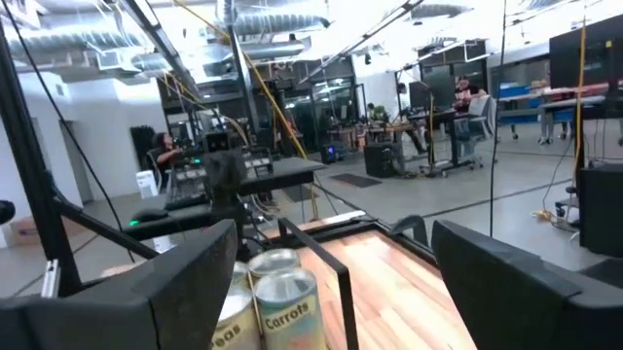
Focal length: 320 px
1. How far should you strafe to line up with the green-dotted can at (277, 261) (inches)? Use signs: + is right.
-2.0
2. depth from camera for the green-dotted can at (277, 261)
[inches]
15.7
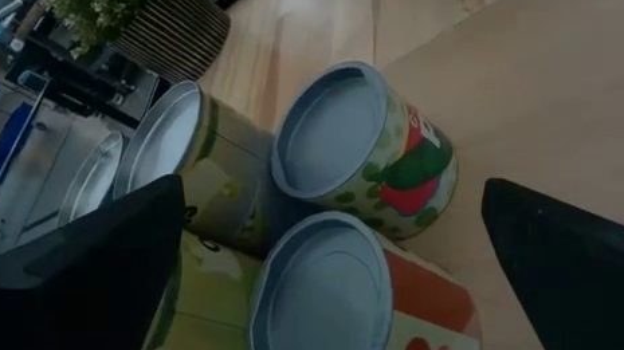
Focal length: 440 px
3. How far should you strafe to line up with the labelled can at (350, 295) (inches)? Positive means right.
0.2
4. depth from camera for the labelled can at (350, 295)
[inches]
5.6
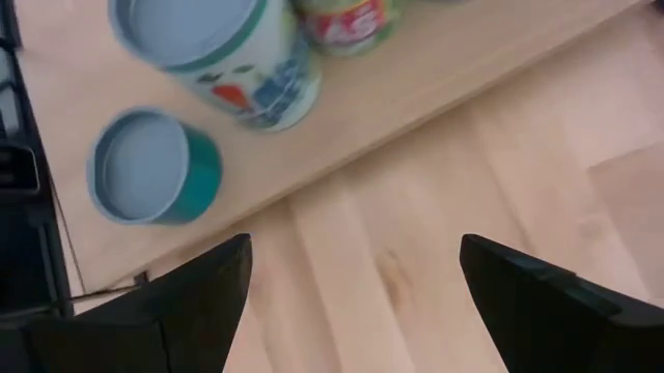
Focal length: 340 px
5. How far should you strafe to line up with the teal tuna can at (156, 170) (inches)? Count right as positive.
-4.0
6. depth from camera for the teal tuna can at (156, 170)
[inches]
7.0
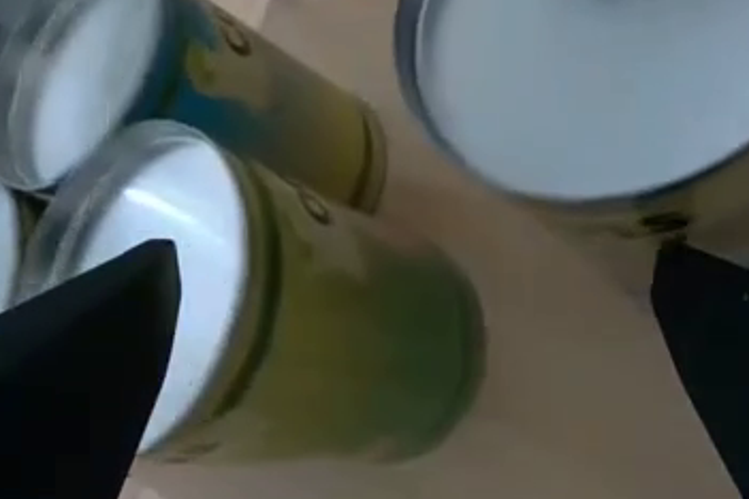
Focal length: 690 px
7. How far should you strafe to line up with the labelled can at (327, 337) (inches)? Use signs: + is right.
-0.7
8. depth from camera for the labelled can at (327, 337)
[inches]
5.5
